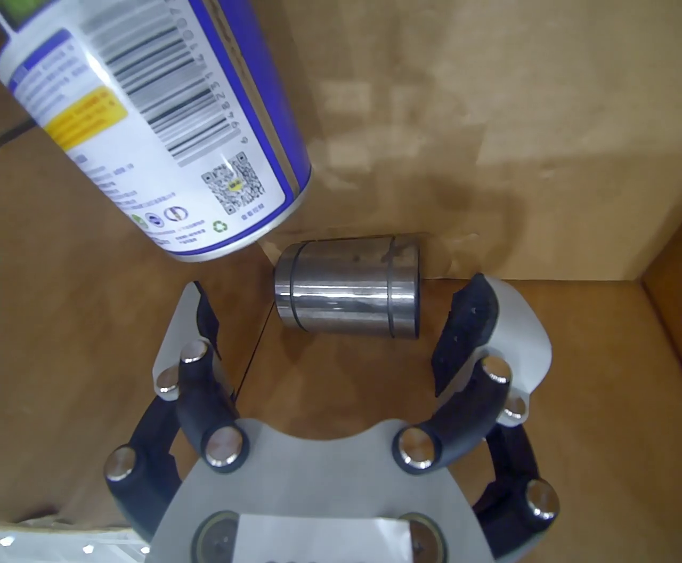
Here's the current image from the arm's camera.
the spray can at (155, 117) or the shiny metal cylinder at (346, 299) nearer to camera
Going with the spray can.
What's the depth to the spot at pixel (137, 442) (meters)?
0.069 meters or so.
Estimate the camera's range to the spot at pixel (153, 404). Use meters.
The depth is 0.080 meters.
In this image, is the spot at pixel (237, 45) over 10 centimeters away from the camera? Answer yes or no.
No
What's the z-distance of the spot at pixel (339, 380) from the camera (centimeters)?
13.6 centimeters.
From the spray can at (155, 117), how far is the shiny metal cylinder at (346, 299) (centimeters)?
It comes to 9.7 centimeters.
